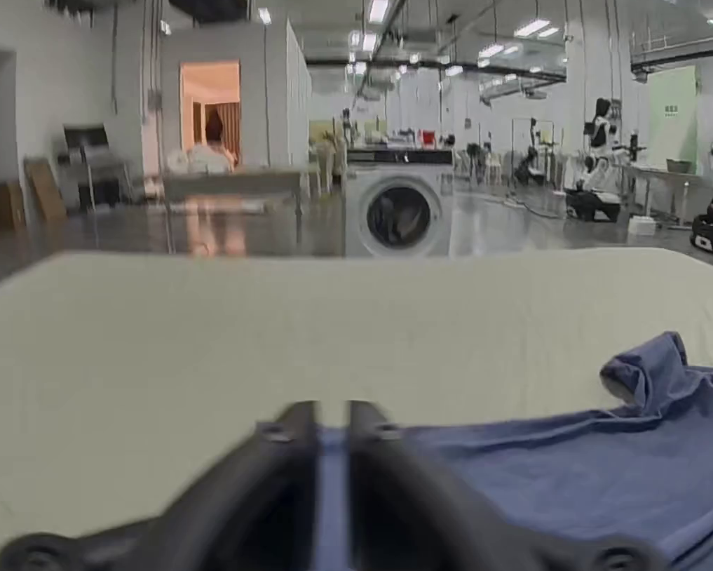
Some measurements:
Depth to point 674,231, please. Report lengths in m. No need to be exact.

3.90 meters

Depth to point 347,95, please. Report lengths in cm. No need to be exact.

747 centimeters

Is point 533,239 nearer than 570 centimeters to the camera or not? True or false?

True

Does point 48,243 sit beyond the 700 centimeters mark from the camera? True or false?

False

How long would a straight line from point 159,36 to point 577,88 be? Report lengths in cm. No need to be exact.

758 centimeters

